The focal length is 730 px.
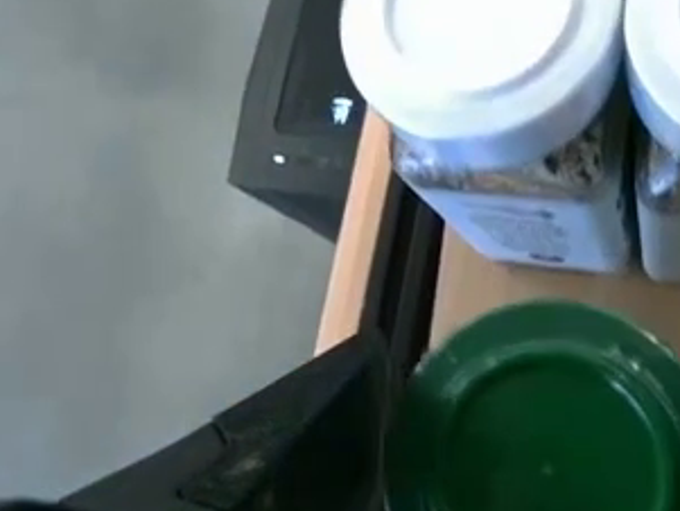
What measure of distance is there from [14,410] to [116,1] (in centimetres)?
75.0

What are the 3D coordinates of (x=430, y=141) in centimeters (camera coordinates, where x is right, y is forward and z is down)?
(1.4, 10.7, -1.7)

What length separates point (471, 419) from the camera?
92 mm

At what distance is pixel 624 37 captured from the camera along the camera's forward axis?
97mm

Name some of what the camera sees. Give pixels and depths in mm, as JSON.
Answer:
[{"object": "green-lid jar", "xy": [550, 455], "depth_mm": 87}]

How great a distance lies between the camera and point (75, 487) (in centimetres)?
127.1

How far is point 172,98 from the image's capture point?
1367 mm

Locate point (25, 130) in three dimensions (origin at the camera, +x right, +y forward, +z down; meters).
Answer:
(-0.562, 1.485, -0.233)

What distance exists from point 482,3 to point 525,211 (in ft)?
0.15

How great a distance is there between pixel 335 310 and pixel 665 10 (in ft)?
0.59

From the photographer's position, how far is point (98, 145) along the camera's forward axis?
1.41m

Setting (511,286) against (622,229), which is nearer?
(622,229)

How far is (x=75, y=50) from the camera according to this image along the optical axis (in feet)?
4.86

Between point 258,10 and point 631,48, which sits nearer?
point 631,48

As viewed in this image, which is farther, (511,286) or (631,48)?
(511,286)

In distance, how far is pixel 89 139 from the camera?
1.42 metres

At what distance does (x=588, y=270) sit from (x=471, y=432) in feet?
0.35

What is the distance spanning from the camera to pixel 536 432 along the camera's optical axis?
0.289 ft
